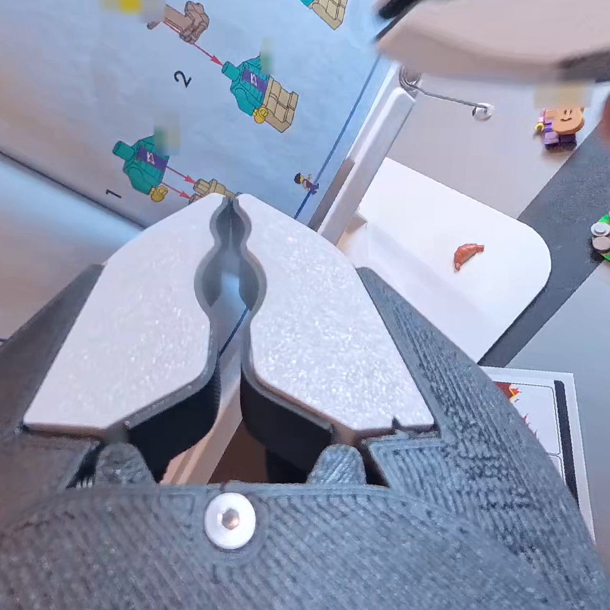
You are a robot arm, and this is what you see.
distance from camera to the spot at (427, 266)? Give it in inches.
11.9
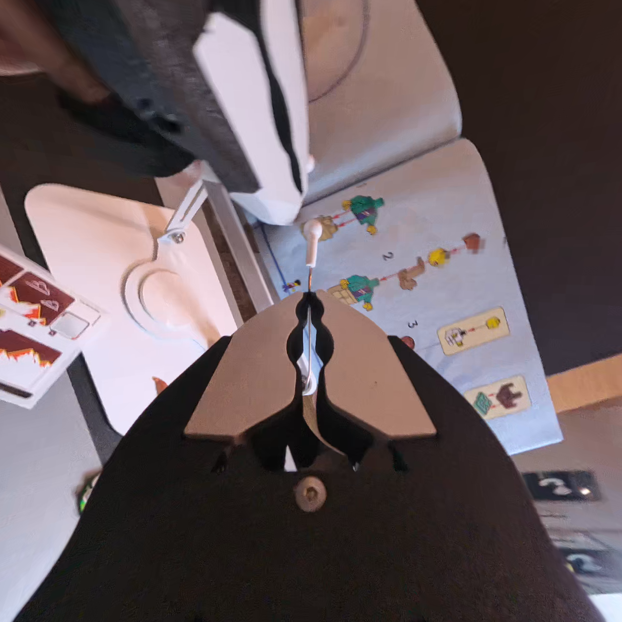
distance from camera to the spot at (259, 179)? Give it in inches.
3.7
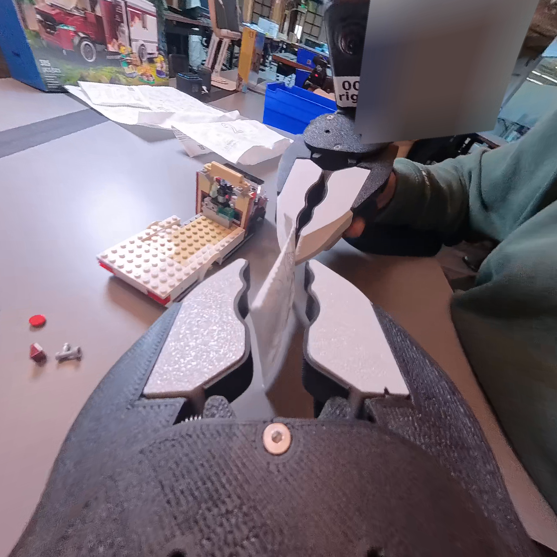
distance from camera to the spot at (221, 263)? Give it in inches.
9.0
